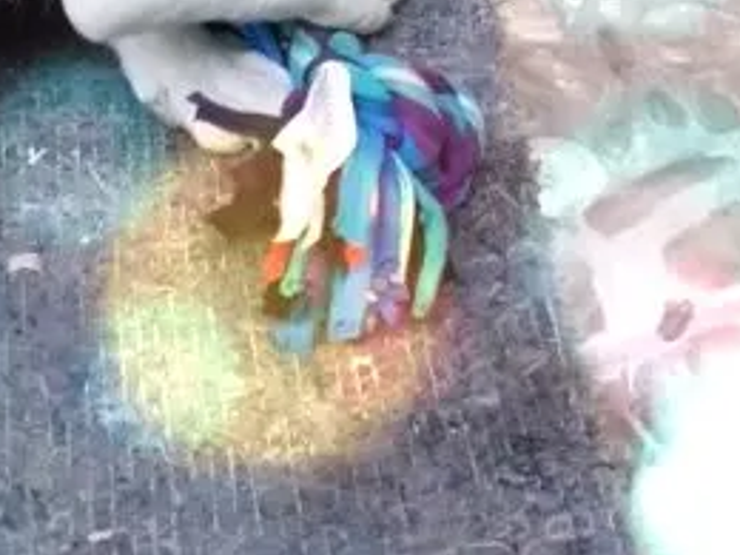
**What's the distance from my viewpoint to pixel [186, 75]? Give it in m.**
1.42

**Looking at this photo, what's the depth of the braided rope toy near [357, 183]? Give it in m.**
1.36

**Say the depth of pixel [266, 325]. Give it in m.**
1.36

**Between the braided rope toy near [357, 183] and pixel [360, 24], how far is it? Give it in m.**
0.11

**How far is pixel [81, 516] to pixel [266, 325]? Give it in m.**
0.10

